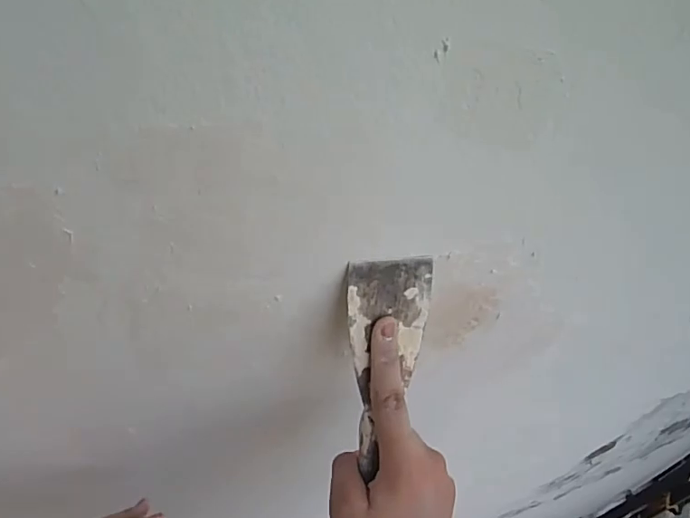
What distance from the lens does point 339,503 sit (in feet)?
1.024

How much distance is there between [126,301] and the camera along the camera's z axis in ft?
0.888

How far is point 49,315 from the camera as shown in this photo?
0.261 metres

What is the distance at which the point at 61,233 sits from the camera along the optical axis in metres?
0.224

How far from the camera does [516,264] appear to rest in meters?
0.344

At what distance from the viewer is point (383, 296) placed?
0.311 metres

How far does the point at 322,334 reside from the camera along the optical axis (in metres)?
0.343

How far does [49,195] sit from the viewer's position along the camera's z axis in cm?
20.6

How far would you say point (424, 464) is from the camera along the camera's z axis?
1.026 feet
